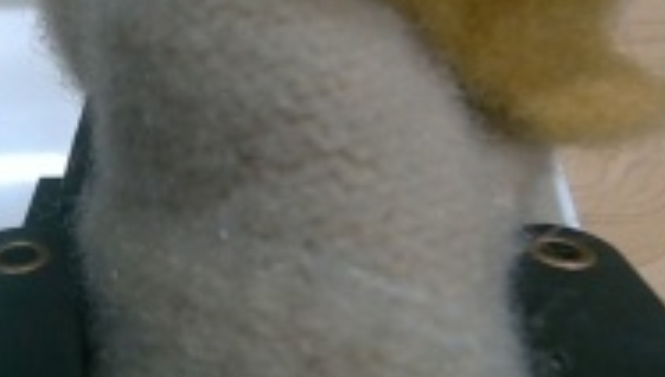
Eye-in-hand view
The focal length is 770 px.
does the spot at pixel x=592, y=275 sit closer to the lens than the spot at pixel x=261, y=23 does
(yes/no) No.
What is the distance between the camera and the spot at pixel x=343, y=151? Answer in cm. Number only. 6.4
Could you estimate how far the spot at pixel x=286, y=343 is from the camera? Answer in cm. Number only. 6.3
I want to know how far the spot at pixel x=627, y=336 is from the spot at pixel x=286, y=343. Answer in cm. Number only. 3.1
Give me the depth of the spot at pixel x=30, y=353. Answer in cm. Number only. 6.3
How far away from the viewer does the spot at pixel x=627, y=336 sit? Answer in cm. Number only. 7.4
